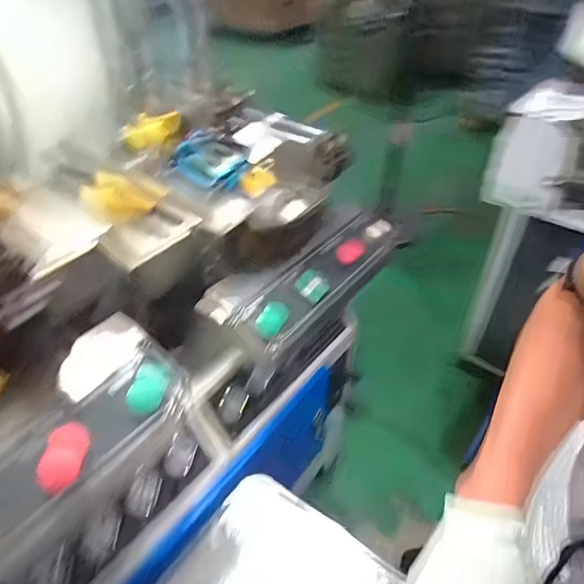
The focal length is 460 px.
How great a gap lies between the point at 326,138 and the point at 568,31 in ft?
2.442

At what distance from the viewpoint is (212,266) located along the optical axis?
0.804 metres

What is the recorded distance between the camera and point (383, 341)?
1986mm

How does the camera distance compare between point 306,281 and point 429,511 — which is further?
point 429,511

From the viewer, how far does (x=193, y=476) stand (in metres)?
0.821

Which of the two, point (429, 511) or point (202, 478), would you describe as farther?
point (429, 511)

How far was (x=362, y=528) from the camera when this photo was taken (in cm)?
151.0

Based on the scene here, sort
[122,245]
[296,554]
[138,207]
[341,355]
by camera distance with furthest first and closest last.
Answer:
[341,355] > [138,207] > [122,245] > [296,554]

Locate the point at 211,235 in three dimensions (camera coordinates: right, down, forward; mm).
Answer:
(-129, -92, 747)

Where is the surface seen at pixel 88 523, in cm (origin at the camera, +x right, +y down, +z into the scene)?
(-29.2, 33.3, 66.6)

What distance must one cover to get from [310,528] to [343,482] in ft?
2.876

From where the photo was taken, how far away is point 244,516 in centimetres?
67.9

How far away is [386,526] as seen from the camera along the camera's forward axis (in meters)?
1.511

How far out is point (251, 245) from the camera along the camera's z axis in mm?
819

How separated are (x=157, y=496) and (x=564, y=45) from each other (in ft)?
4.391

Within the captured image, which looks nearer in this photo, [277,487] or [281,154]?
[277,487]

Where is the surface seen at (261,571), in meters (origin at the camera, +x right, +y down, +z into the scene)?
(-0.042, 0.384, 0.637)

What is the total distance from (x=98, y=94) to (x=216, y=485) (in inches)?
38.00

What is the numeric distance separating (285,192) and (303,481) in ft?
3.287

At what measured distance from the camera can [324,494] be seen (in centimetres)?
149.3

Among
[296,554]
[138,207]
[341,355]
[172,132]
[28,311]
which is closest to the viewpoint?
[28,311]

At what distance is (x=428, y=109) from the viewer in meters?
2.651

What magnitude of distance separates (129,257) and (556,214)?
0.962 m
